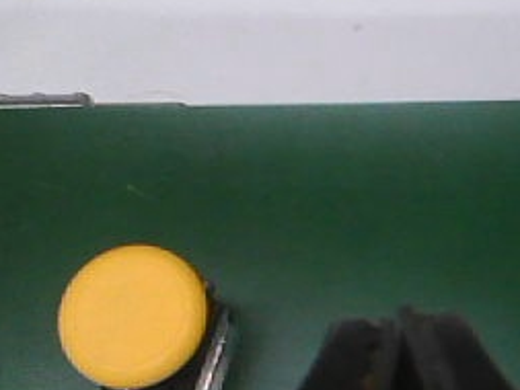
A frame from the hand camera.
Question: Compared to 1.7 centimeters, is the yellow button located at (x=132, y=313) wider? Answer yes or no.
Answer: Yes

